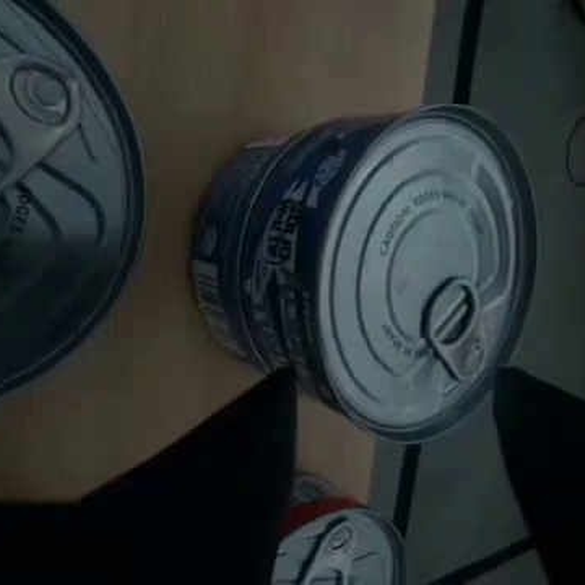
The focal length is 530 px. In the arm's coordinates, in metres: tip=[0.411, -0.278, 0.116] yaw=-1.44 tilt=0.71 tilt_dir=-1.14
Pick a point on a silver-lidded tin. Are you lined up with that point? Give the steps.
Silver-lidded tin: at (379, 257)
Where the gripper would land, going straight down: (344, 365)
Gap right in the picture ≈ 0.010 m
Gap up in the picture ≈ 0.024 m
Picture right, in the arm's axes = (cos(yaw), sin(yaw)) = (cos(-1.44), sin(-1.44)) = (0.130, -0.991)
Picture up, in the arm's axes = (-sin(yaw), cos(yaw)) = (0.991, 0.130)
Move = gap right × picture right + gap up × picture up = 0.010 × (0.130, -0.991) + 0.024 × (0.991, 0.130) = (0.025, -0.007) m
New position = tip + move = (0.411, -0.278) + (0.025, -0.007) = (0.436, -0.285) m
Length of the move = √(0.025² + (-0.007)²) = 0.026 m
Lined up (within 0.02 m)? 0.026 ≥ 0.02, so no
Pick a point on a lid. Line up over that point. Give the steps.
Lid: at (426, 273)
Where the gripper would land, going straight down: (344, 365)
Gap right in the picture ≈ 0.027 m
Gap up in the picture ≈ 0.019 m
Picture right, in the arm's axes = (cos(yaw), sin(yaw)) = (cos(-1.44), sin(-1.44)) = (0.130, -0.991)
Picture up, in the arm's axes = (-sin(yaw), cos(yaw)) = (0.991, 0.130)
Move = gap right × picture right + gap up × picture up = 0.027 × (0.130, -0.991) + 0.019 × (0.991, 0.130) = (0.022, -0.024) m
New position = tip + move = (0.411, -0.278) + (0.022, -0.024) = (0.433, -0.302) m
Length of the move = √(0.022² + (-0.024)²) = 0.033 m
Lined up already (within 0.02 m)? 0.033 ≥ 0.02, so no
